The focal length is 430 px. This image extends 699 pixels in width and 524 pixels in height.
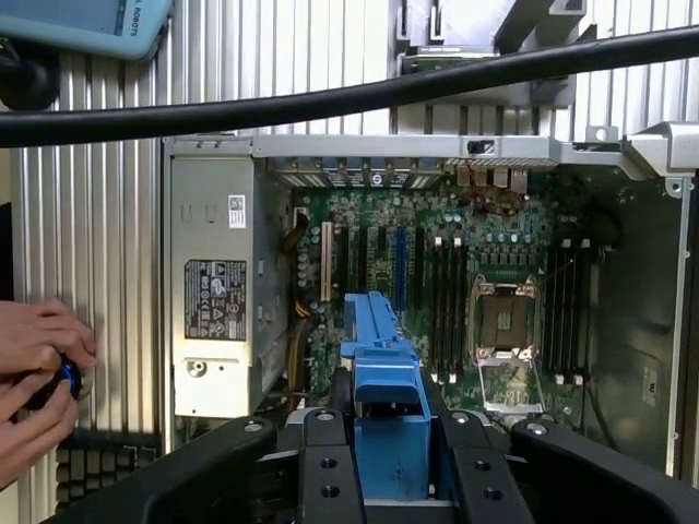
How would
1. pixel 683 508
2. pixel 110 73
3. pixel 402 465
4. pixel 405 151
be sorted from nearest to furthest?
pixel 683 508
pixel 402 465
pixel 405 151
pixel 110 73

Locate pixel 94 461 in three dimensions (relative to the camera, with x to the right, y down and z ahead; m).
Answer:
(-0.299, 0.229, 0.499)

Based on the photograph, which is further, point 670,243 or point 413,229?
point 413,229

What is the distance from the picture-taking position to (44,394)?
0.481 m

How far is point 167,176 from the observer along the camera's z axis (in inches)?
13.17

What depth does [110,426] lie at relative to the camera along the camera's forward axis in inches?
21.04

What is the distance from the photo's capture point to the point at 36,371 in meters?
0.469

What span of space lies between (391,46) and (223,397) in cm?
40.7

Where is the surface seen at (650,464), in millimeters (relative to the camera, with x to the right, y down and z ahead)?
(247, 163, 349)

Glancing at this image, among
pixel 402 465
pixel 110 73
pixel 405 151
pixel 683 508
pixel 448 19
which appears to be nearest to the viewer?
pixel 683 508

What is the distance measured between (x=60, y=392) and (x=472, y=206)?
1.643ft

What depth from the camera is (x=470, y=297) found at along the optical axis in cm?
47.7

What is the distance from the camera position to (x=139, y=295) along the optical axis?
524 millimetres

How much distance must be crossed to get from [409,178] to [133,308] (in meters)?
0.367

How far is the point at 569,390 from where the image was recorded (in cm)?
48.0

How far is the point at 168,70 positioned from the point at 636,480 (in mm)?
562

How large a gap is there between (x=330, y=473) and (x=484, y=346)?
42.8 cm

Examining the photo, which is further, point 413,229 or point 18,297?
point 18,297

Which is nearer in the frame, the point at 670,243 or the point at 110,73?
the point at 670,243

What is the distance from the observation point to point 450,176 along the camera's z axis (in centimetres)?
46.7

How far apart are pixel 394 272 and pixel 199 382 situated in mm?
235

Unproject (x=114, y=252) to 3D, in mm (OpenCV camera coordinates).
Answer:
(-286, -17, 519)

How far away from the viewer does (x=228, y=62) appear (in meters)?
0.490
